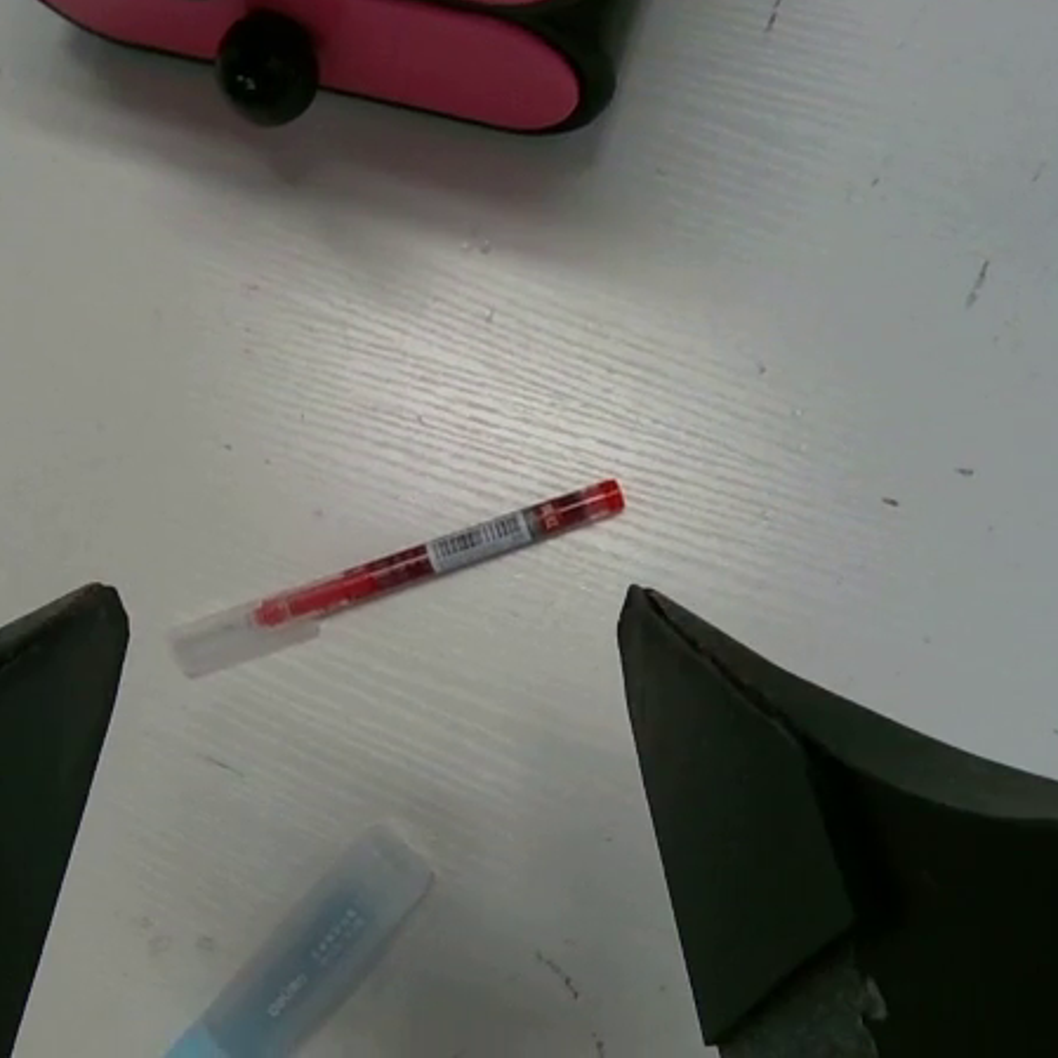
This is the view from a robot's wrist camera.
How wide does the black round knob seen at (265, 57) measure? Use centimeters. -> 2.9 cm.
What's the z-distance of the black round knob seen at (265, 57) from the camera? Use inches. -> 10.3 in.
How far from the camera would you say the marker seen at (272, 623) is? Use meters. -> 0.281 m.
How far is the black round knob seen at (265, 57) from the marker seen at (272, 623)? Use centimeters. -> 16.4 cm.
